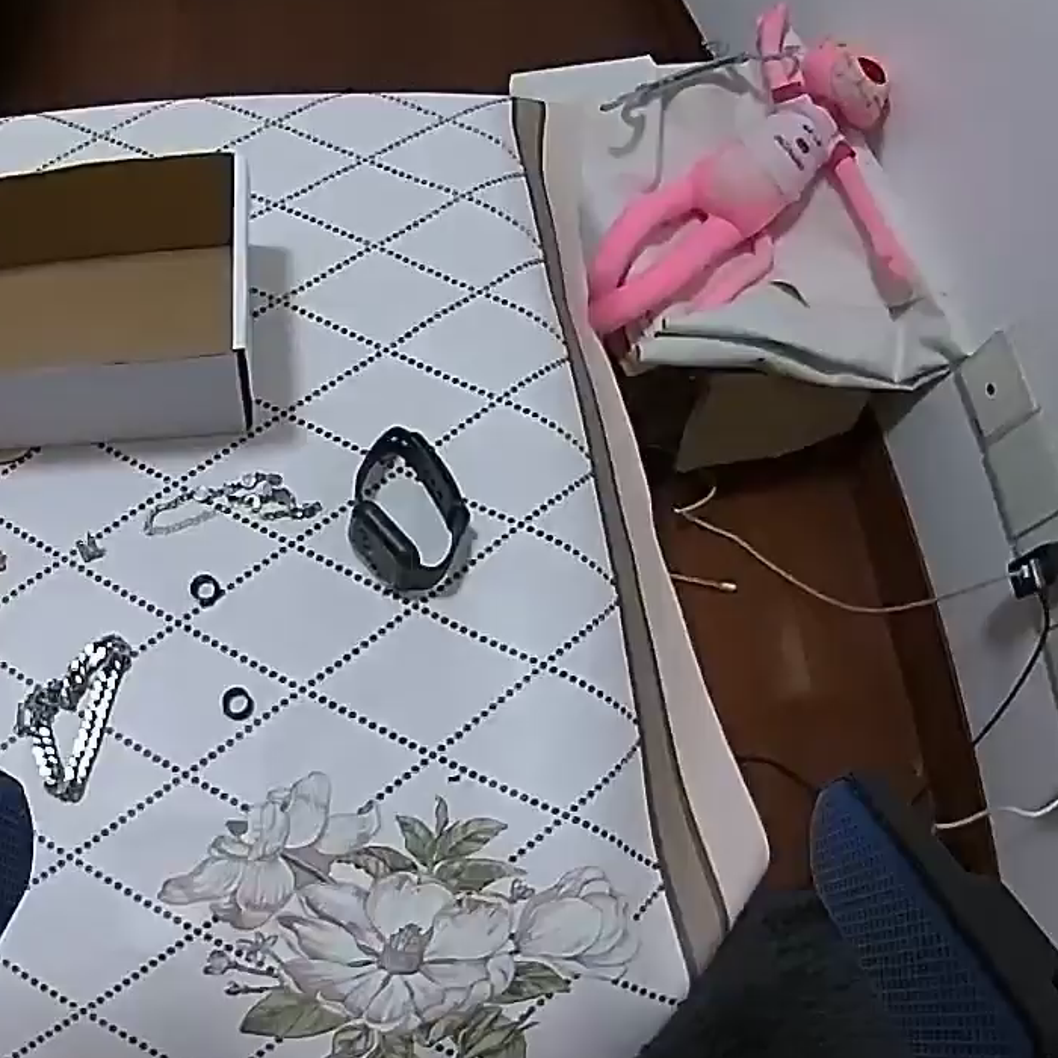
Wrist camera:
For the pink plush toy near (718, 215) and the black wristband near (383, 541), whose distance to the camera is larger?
The pink plush toy sits farther back.
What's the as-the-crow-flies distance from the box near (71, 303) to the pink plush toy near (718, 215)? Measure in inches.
The distance is about 25.5 in.
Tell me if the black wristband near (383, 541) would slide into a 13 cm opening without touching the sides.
yes
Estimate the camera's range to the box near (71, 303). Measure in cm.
That's 46.0 cm.
